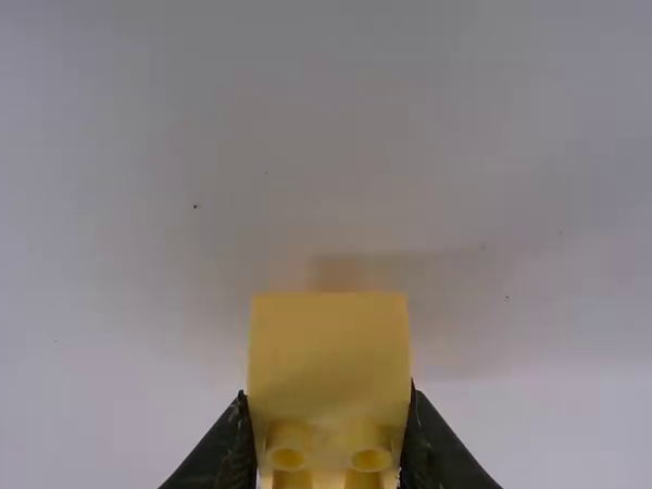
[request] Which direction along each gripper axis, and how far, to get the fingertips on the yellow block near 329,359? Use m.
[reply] right: 0.003 metres; up: 0.019 metres; back: 0.002 metres
